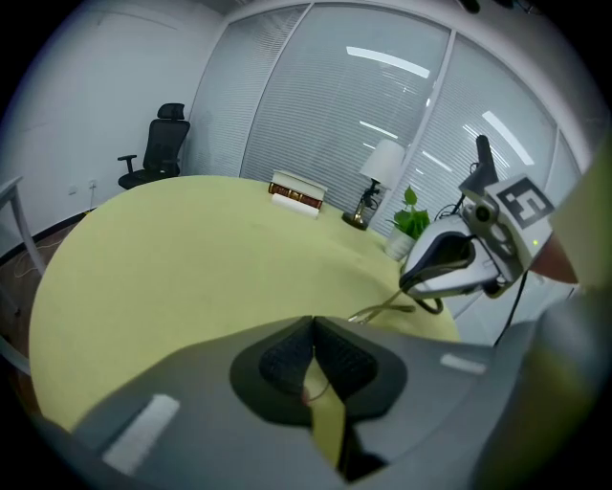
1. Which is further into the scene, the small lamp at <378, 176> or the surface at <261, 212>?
the small lamp at <378, 176>
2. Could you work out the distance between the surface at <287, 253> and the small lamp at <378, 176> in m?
0.465 m
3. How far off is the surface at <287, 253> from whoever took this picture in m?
0.272 m
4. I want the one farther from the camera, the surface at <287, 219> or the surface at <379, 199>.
the surface at <379, 199>
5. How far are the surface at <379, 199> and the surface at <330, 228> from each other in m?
0.514 m
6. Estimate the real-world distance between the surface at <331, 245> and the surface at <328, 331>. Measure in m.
0.290 m
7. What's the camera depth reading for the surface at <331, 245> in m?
0.368 m
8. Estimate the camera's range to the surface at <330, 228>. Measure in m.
0.474 m
